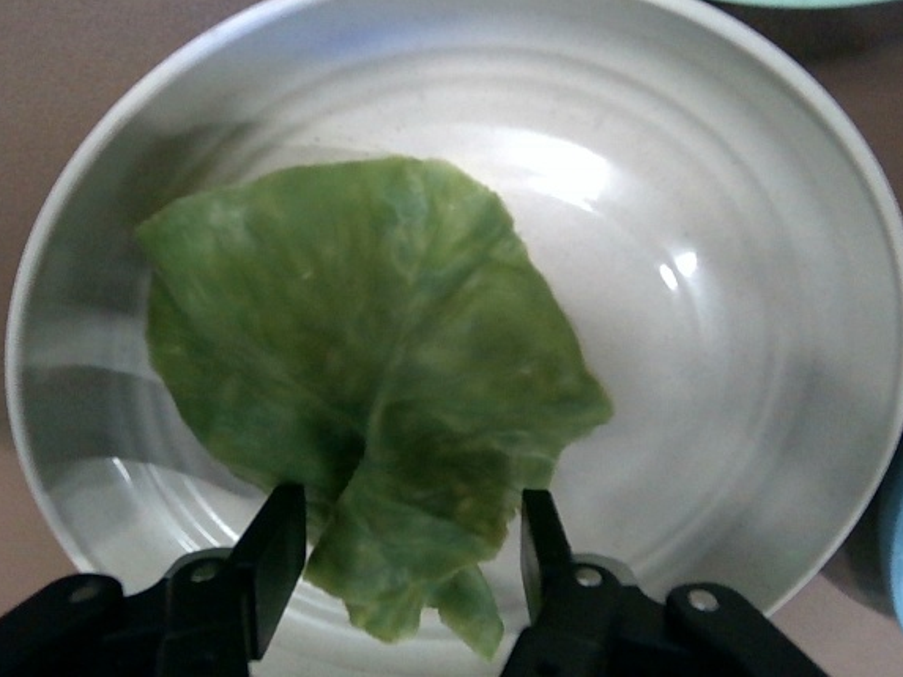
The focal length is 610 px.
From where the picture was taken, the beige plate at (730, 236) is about 14cm away.
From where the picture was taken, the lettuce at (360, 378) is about 13cm away.
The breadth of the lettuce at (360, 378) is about 9cm.
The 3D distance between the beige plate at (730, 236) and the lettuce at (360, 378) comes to 9cm.
